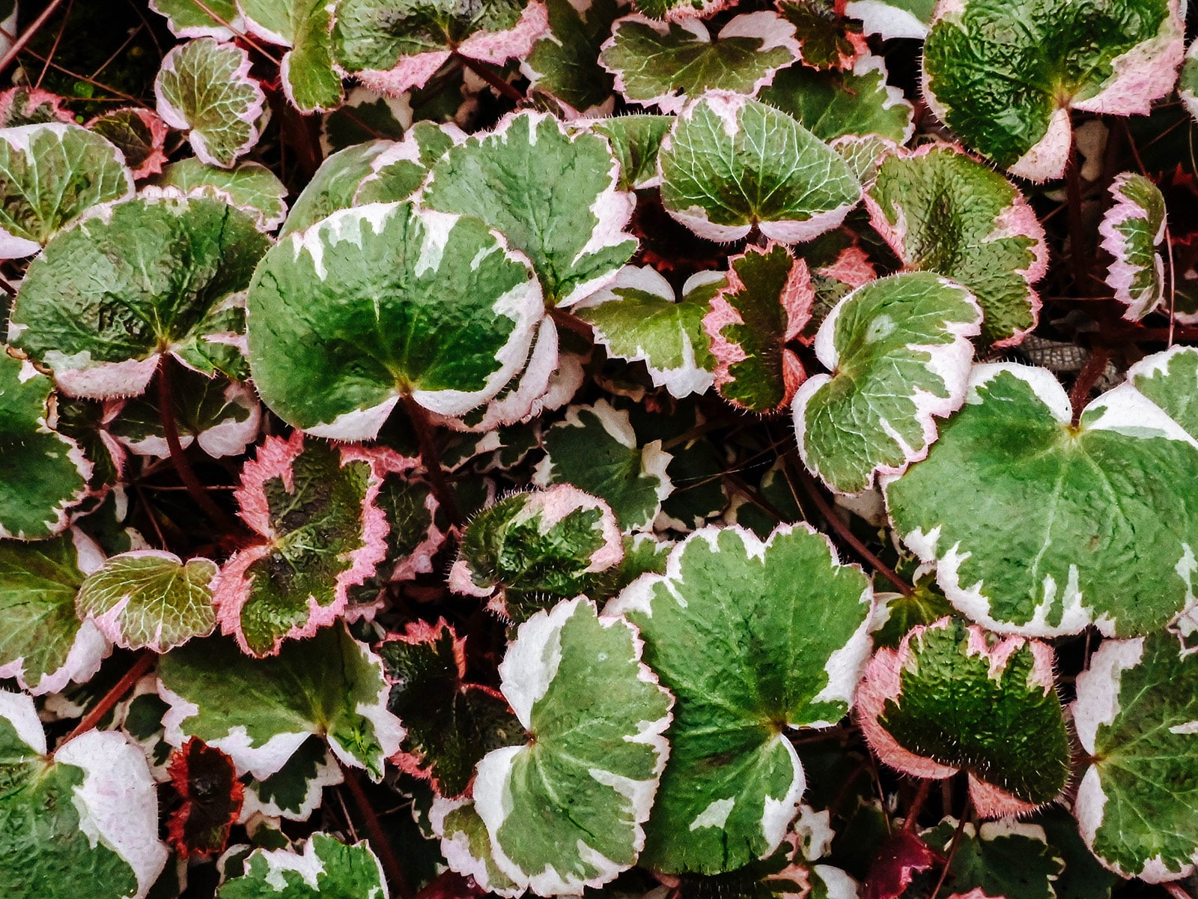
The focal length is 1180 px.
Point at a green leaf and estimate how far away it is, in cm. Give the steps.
Position in the image: (743, 683)
Endpoints: (704, 873), (779, 527)
Size in the image = √((779 − 704)² + (873 − 527)²) = 354 px
True size ≈ 6.7 cm
Distance from the camera = focal length × true size / size in the image = 1180 × 6.7 / 354 = 22.3 cm
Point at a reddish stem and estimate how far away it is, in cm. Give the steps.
Position in the image: (180, 453)
Endpoints: (159, 362), (225, 530)
Size in the image = √((225 − 159)² + (530 − 362)²) = 180 px
True size ≈ 3.7 cm
Distance from the camera = focal length × true size / size in the image = 1180 × 3.7 / 180 = 24.3 cm
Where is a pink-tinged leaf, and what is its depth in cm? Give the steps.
Position in the image: (285, 537)
Endpoints: (249, 652), (345, 446)
Size in the image = √((345 − 249)² + (652 − 446)²) = 227 px
True size ≈ 4.4 cm
Distance from the camera = focal length × true size / size in the image = 1180 × 4.4 / 227 = 22.9 cm
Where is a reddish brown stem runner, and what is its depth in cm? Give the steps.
Position in the image: (114, 694)
Endpoints: (71, 739), (153, 653)
Size in the image = √((153 − 71)² + (739 − 653)²) = 119 px
True size ≈ 2.4 cm
Distance from the camera = focal length × true size / size in the image = 1180 × 2.4 / 119 = 23.8 cm
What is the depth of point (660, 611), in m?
0.226
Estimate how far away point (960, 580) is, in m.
0.217
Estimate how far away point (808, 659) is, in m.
0.224
